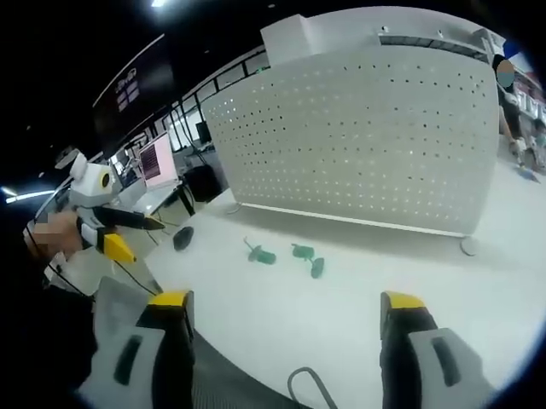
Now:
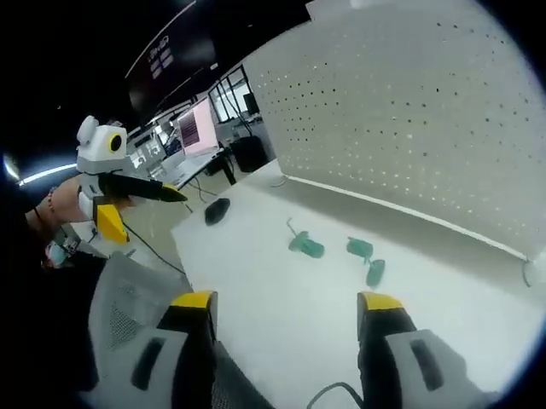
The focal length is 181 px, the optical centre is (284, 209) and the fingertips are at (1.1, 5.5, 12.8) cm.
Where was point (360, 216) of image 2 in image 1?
[304, 228]
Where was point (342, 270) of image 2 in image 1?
[290, 271]
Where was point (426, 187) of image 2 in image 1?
[364, 198]
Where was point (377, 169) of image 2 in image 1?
[322, 190]
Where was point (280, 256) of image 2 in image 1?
[240, 268]
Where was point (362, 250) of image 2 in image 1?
[305, 253]
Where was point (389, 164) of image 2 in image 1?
[331, 185]
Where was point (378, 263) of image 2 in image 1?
[318, 261]
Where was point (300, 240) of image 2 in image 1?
[256, 252]
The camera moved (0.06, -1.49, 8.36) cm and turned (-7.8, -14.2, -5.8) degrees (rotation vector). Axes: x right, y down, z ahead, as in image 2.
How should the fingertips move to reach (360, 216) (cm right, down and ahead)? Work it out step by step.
Match in image 1: (304, 228)
Lens distortion: too large to triangulate
Estimated depth ≈ 33.1 cm
Right of the camera ≈ 14.8 cm
Down from the camera ≈ 1.3 cm
From the fingertips = (right, down, depth) - fingertips = (14.8, 1.3, 33.1) - (1.1, 5.5, 12.8) = (13.7, -4.2, 20.3) cm
Is that point where the fingertips would close? no
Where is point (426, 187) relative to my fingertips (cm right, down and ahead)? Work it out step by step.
Match in image 1: (364, 198)
Lens distortion: too large to triangulate
Estimated depth ≈ 23.3 cm
Right of the camera ≈ 24.0 cm
Down from the camera ≈ -3.8 cm
From the fingertips = (right, down, depth) - fingertips = (24.0, -3.8, 23.3) - (1.1, 5.5, 12.8) = (22.9, -9.3, 10.5) cm
Is that point where the fingertips would close? no
